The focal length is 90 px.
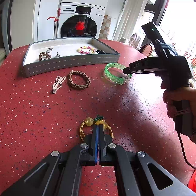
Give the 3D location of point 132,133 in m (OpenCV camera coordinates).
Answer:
(0.060, 0.060, 0.145)

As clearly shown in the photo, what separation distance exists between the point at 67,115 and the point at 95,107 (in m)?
0.05

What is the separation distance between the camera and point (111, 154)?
72 mm

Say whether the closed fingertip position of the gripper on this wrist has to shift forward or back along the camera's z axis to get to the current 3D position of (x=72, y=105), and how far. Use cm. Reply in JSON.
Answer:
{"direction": "forward", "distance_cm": 2.8}

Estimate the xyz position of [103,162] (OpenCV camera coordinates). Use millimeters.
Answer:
(4, 53, 64)

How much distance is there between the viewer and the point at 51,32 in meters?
0.86

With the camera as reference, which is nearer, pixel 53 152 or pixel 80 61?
pixel 53 152

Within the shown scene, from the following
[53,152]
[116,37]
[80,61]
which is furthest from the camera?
[116,37]

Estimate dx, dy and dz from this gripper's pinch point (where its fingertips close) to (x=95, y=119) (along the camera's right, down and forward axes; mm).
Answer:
(-4, -8, 17)

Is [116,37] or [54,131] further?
[116,37]

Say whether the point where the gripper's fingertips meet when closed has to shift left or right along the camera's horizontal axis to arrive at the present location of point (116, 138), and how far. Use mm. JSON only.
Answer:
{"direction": "right", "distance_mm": 28}

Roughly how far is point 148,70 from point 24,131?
0.22m

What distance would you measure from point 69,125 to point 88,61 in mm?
180

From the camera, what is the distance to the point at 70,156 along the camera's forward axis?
0.198ft

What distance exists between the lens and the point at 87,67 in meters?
0.25

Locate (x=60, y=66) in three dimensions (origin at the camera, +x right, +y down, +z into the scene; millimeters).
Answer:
(-93, -79, 211)

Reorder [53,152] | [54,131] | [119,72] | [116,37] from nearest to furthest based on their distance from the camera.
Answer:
[53,152], [54,131], [119,72], [116,37]

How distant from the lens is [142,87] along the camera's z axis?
0.802 feet

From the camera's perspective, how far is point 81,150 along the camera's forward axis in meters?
0.07

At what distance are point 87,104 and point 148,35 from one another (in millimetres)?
170

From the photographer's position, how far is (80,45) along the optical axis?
0.35 meters

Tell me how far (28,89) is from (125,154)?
206mm

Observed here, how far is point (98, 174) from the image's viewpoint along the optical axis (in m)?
0.09

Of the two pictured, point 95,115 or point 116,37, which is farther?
point 116,37

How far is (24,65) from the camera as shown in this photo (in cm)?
15.2

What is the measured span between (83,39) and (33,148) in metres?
0.44

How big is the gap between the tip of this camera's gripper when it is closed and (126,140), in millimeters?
53
